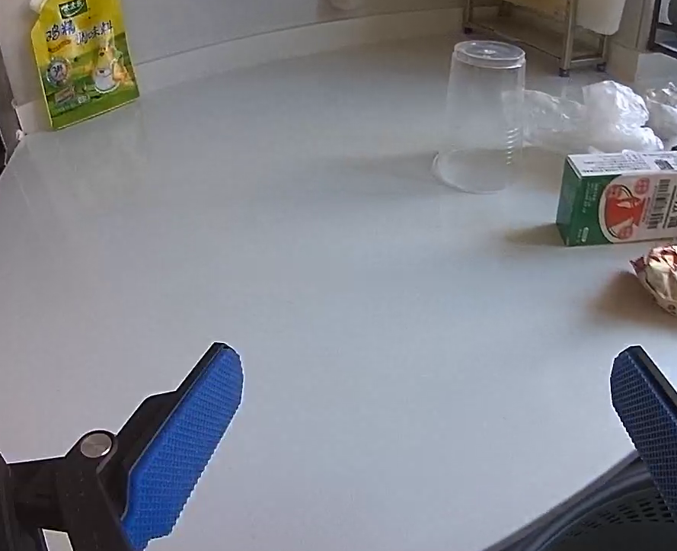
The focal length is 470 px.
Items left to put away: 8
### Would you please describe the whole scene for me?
A gripper with two open fingers is held over a pale, mostly empty counter. A printed pouch stands at the back left, while an upside-down clear plastic cup, crumpled plastic bags, a small carton and a shiny wrapped item are towards the right. Part of a metal rack is visible at the back.

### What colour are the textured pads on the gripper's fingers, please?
Blue

### please estimate depth for the white counter at (276, 318)
24.7 cm

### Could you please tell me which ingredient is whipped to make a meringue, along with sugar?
Egg whites

### So how far away from us is the yellow-green pouch at (81, 47) in this picture?
45.8 cm

### How far does the spot at pixel (79, 347) lie from the point of view of this shot?
24.1 cm

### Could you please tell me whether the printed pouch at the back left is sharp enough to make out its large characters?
Yes, they are readable

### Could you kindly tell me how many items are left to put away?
8 items

### Report the depth value at the spot at pixel (532, 100).
29.6 cm

